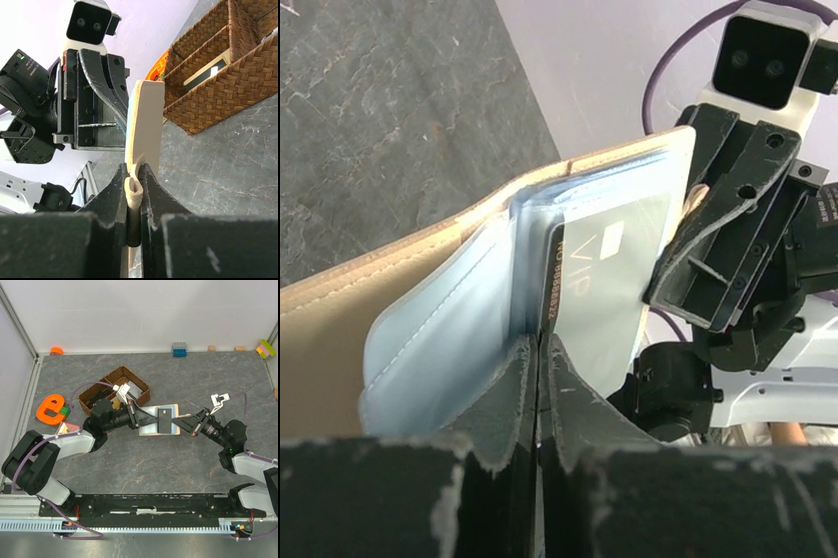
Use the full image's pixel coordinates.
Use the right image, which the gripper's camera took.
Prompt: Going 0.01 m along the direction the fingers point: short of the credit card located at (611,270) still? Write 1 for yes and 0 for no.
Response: 1

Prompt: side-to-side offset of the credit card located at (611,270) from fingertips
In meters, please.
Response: right 0.023 m

